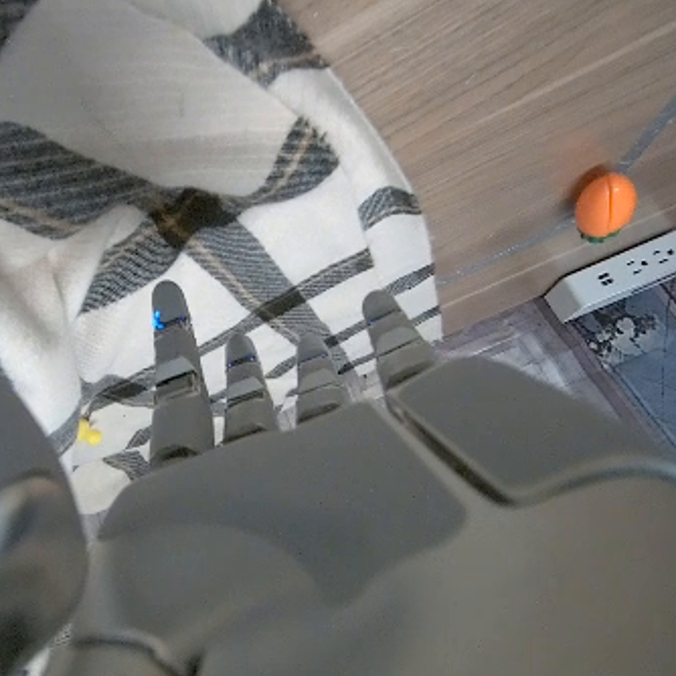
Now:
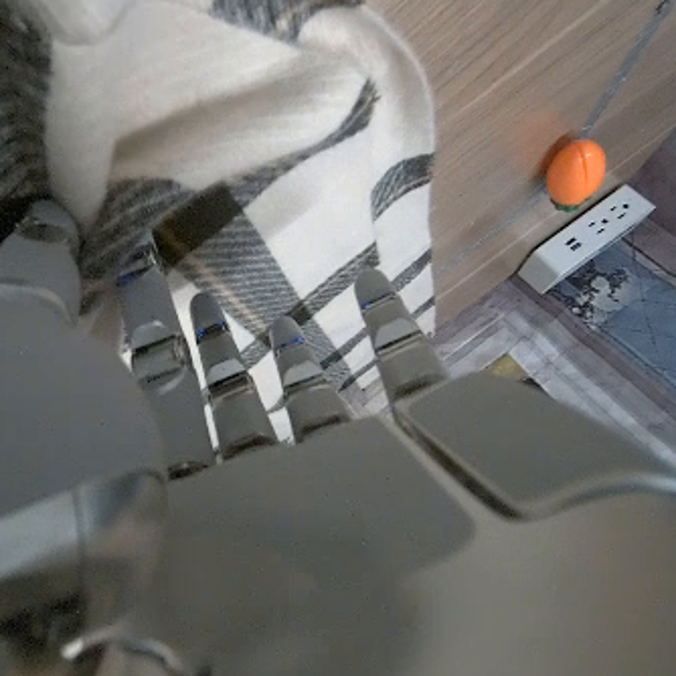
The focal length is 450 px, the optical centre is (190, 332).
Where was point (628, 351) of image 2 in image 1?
[633, 395]
